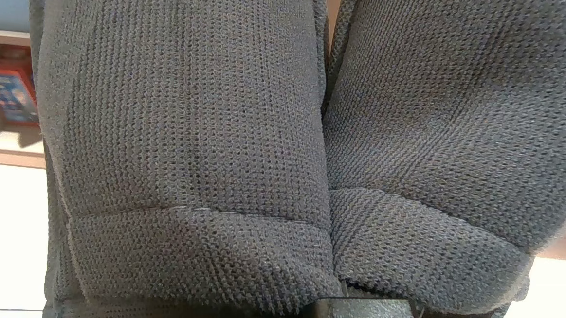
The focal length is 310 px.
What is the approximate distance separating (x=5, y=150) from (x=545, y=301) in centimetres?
152.4

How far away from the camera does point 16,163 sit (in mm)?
957

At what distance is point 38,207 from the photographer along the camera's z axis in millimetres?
856

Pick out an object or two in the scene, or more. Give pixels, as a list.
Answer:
- slippers (287, 143)

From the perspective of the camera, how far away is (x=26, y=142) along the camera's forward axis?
92.3 centimetres

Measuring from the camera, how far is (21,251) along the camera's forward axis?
0.773 m

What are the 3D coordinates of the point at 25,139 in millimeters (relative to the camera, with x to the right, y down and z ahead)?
(-762, -58, 930)

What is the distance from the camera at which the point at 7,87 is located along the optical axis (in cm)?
91.0

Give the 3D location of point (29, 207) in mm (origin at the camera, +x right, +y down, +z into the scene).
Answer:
(-691, 133, 857)

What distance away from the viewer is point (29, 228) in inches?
32.06

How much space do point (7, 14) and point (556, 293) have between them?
1.382 metres

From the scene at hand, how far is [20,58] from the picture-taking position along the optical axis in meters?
0.874

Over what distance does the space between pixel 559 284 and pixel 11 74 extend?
1542 millimetres

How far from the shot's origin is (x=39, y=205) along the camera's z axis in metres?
0.860
